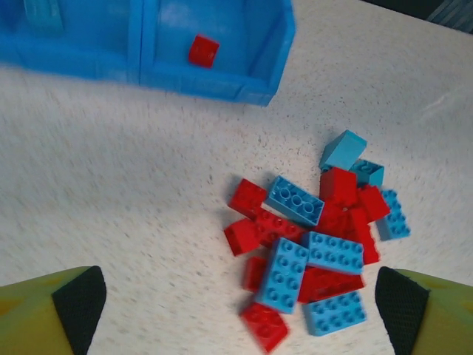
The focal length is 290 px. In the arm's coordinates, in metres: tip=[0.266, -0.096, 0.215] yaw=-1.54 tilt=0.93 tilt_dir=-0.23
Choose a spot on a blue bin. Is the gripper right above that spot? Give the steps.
Blue bin: pixel (214, 81)
Spot straight below the gripper: (171, 295)
Offset right in the image ≈ 0.021 m
Offset up in the image ≈ 0.217 m
Image right, in the arm's axes = (cos(yaw), sin(yaw)) = (cos(-1.54), sin(-1.54)) = (0.031, -1.000)
Image up, in the arm's axes = (-sin(yaw), cos(yaw)) = (1.000, 0.031)
Move = offset right × image right + offset up × image up = 0.021 × (0.031, -1.000) + 0.217 × (1.000, 0.031) = (0.218, -0.014) m
New position = tip + move = (0.266, -0.096) + (0.218, -0.014) = (0.484, -0.110) m
Length of the move = √(0.218² + (-0.014)²) = 0.218 m
Lined up (within 0.02 m)? 0.218 ≥ 0.02, so no
